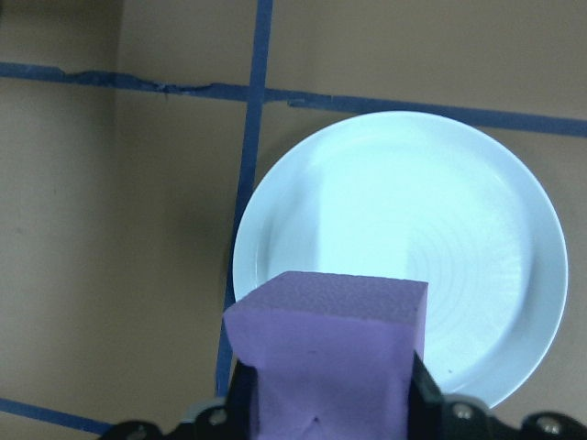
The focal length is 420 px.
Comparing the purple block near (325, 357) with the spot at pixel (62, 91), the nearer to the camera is the purple block near (325, 357).
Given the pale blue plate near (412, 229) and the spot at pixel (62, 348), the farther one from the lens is the spot at pixel (62, 348).
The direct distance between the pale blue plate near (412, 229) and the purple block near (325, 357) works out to 14.0 centimeters.
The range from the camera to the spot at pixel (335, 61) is 26.0 centimeters.
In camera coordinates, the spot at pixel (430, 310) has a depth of 26.1 centimeters.
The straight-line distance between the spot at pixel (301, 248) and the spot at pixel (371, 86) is 10.9 centimeters.
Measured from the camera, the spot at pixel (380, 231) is 26.1 centimeters away.
